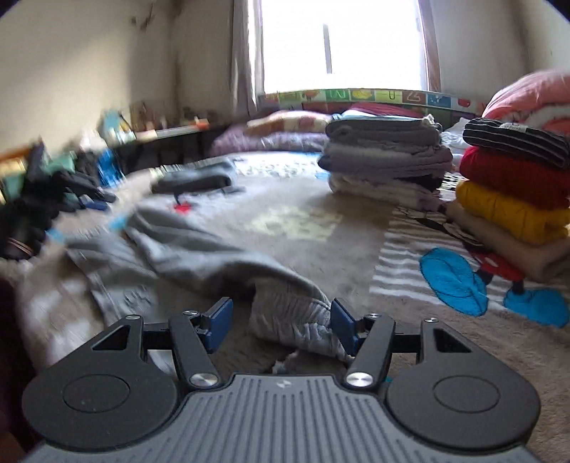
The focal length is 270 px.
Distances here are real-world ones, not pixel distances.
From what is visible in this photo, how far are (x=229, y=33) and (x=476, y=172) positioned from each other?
2064 millimetres

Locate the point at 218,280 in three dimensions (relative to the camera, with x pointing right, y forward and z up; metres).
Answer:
(-0.057, 0.229, -0.036)

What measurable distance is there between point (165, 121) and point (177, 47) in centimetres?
83.4

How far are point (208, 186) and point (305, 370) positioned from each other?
2.017 ft

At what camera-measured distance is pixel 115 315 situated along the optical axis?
225 mm

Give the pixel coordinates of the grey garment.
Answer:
(199, 256)

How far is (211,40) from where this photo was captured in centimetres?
168.3

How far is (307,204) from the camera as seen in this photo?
519mm

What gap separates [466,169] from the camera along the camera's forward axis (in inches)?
13.56

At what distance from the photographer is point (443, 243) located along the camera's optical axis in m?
0.338

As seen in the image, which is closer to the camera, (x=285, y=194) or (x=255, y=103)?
(x=285, y=194)

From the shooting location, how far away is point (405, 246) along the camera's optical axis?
337 millimetres

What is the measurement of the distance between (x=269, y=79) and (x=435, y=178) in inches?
70.36

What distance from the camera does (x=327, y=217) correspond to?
1.497 feet

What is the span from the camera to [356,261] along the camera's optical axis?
12.46 inches

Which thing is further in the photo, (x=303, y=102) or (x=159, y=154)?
(x=159, y=154)

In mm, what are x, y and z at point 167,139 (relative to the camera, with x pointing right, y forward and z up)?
(-1024, 2088, 903)

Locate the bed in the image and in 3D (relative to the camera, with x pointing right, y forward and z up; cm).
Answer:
(302, 210), at (3.7, 49.3, 5.6)

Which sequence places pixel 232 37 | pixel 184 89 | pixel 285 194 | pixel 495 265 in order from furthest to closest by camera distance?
pixel 184 89, pixel 232 37, pixel 285 194, pixel 495 265
